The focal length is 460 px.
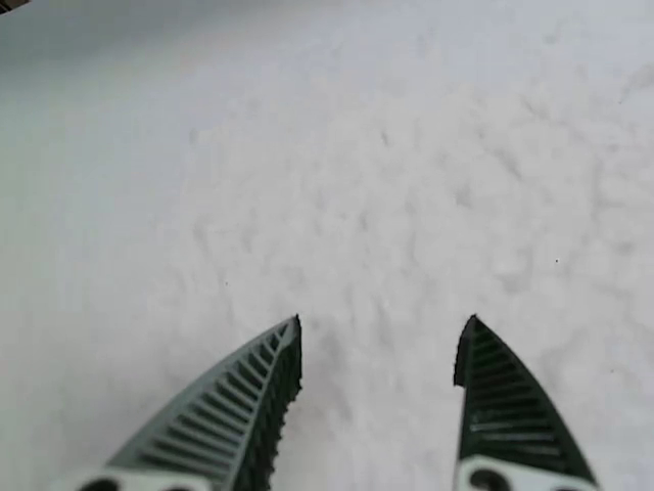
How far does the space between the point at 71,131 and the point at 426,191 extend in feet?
0.707

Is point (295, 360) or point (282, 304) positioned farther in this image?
point (282, 304)

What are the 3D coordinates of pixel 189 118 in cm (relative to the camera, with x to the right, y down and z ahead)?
(-8.0, -7.6, 27.1)

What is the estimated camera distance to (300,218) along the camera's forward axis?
22.9 cm

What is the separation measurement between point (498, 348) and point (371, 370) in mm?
88

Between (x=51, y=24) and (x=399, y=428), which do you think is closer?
(x=399, y=428)

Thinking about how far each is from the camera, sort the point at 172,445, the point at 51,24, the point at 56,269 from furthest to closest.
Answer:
the point at 51,24 > the point at 56,269 > the point at 172,445

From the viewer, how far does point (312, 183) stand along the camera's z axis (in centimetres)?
23.6

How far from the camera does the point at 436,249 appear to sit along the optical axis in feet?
0.687

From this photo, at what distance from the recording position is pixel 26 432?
20.2cm

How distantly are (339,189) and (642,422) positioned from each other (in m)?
0.156

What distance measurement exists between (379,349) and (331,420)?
35 mm

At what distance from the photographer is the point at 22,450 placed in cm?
19.9

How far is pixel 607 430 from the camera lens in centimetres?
16.7

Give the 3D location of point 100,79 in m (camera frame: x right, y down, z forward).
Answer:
(-0.145, -0.108, 0.297)

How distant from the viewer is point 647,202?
7.85 inches

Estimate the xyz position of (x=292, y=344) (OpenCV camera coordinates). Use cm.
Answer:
(-0.9, 2.5, 11.8)

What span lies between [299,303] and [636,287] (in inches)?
5.45

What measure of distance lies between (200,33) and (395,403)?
25.8 centimetres

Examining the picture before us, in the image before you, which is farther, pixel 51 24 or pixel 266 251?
pixel 51 24

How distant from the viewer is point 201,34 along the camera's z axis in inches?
11.87

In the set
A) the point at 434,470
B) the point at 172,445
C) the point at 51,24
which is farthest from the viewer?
the point at 51,24

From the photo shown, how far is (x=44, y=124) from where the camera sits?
0.941ft
